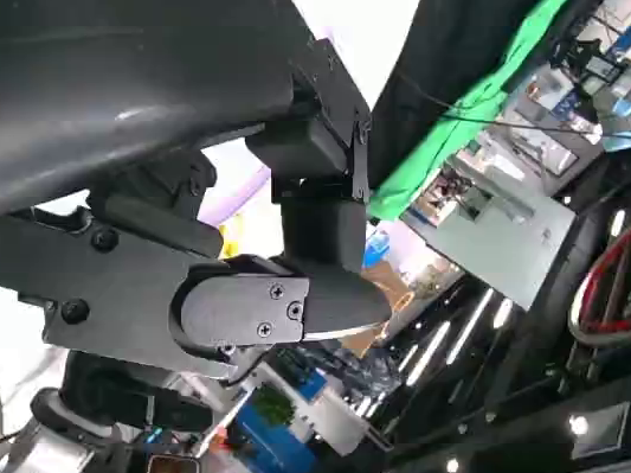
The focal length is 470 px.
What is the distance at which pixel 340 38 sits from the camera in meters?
0.435

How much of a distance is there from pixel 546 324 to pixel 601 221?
4.206ft

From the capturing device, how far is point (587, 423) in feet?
8.629

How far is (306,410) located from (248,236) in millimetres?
5248

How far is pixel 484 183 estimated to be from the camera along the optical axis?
1.523 metres

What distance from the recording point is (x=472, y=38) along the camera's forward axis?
2.549 feet

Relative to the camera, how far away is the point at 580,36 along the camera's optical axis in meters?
1.208

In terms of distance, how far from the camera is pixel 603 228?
172.41 inches

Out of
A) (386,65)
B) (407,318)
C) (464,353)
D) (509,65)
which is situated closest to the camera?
(386,65)

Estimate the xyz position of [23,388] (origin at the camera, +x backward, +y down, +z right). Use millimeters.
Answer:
(-354, 119, -229)

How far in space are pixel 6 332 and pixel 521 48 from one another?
83.3cm

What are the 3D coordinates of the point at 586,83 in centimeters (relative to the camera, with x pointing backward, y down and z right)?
(-113.7, -37.1, 65.5)

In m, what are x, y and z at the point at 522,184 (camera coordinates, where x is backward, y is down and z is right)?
(-1.534, -0.170, 0.673)

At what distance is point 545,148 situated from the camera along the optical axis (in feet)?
16.625

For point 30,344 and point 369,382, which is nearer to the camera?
point 30,344

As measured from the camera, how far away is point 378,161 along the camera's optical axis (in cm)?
101.4

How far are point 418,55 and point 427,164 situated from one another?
0.236 m

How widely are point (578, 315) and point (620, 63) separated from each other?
2.930 m

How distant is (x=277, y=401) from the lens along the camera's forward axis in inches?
211.61

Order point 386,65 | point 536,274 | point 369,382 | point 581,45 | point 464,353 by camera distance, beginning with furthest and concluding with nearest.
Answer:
point 464,353, point 369,382, point 536,274, point 581,45, point 386,65

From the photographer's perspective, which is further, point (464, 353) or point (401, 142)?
point (464, 353)

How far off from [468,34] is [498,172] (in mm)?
860

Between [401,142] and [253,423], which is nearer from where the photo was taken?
[401,142]
